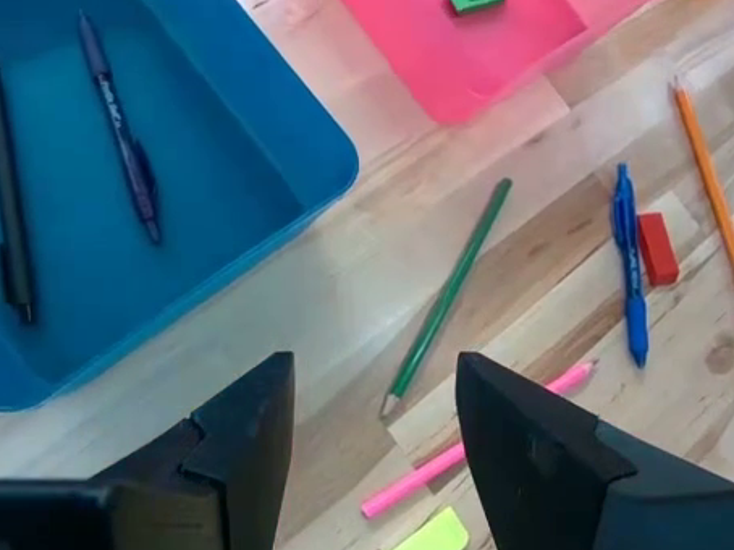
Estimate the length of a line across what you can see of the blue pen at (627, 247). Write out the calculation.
Actual span ≈ 14.1 cm
Edge pixels: (619, 167), (640, 367)
Apparent span = √((640 - 619)² + (367 - 167)²) = 201 px
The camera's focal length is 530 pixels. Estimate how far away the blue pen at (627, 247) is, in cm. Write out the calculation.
Depth = focal length × actual span / apparent span = 530 × 14.1 / 201 = 37.2 cm
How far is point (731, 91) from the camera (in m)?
0.424
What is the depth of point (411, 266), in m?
0.313
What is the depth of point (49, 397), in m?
0.189
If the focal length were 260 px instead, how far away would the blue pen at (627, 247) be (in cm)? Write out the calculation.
Depth = focal length × actual span / apparent span = 260 × 14.1 / 201 = 18.2 cm
